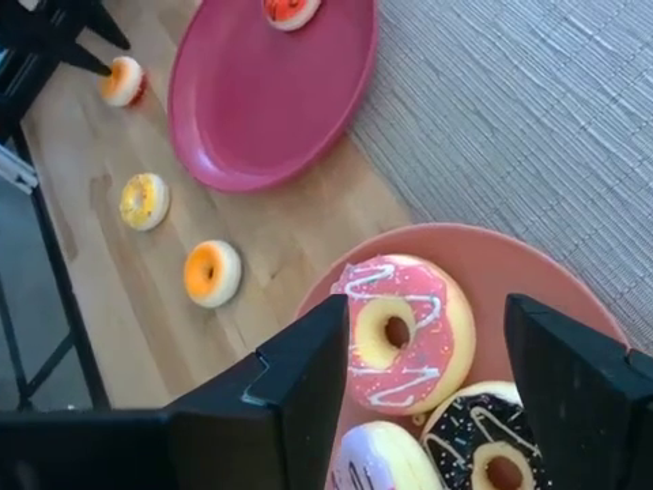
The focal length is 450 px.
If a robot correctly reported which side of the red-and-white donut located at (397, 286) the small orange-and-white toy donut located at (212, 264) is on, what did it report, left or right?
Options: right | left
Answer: left
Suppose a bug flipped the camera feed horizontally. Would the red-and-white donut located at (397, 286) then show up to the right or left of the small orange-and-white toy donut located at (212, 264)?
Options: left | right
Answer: left
